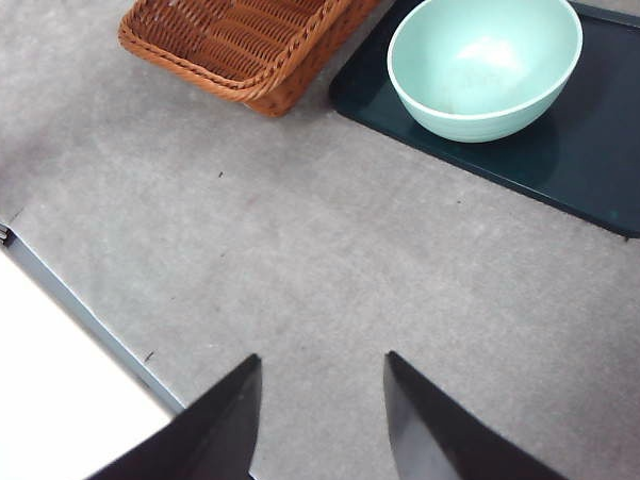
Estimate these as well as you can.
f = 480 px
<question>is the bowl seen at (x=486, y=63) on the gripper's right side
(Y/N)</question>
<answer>Y</answer>
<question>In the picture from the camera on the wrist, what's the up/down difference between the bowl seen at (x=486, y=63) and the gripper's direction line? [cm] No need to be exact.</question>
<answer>Up by 7 cm</answer>
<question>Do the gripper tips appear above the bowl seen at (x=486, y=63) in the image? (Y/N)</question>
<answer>N</answer>
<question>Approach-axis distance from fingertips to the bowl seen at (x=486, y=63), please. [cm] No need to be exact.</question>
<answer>29 cm</answer>
